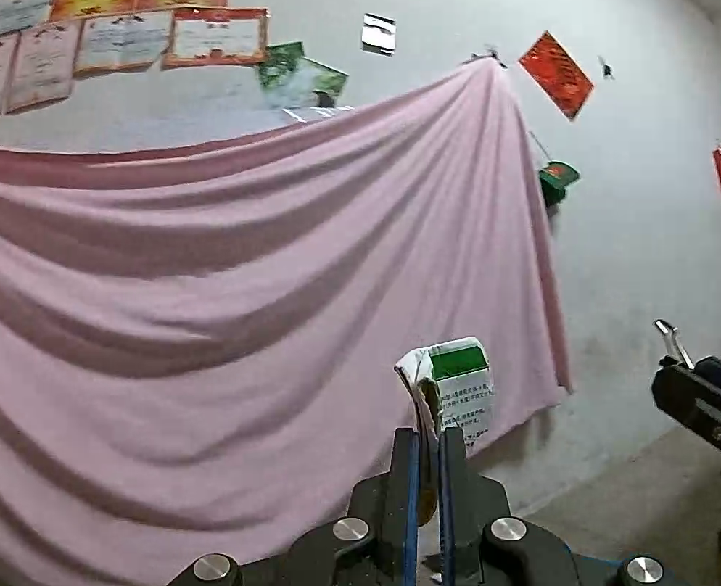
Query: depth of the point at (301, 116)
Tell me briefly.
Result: It's about 110.3 cm away.
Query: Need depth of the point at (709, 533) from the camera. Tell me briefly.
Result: Roughly 79.9 cm from the viewpoint.
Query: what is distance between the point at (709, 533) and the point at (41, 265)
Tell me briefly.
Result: They're about 178.5 cm apart.
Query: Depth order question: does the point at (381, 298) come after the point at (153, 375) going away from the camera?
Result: yes
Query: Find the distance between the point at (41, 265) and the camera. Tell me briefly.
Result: It's 79.5 cm away.
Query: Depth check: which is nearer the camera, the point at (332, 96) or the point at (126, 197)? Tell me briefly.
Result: The point at (126, 197).
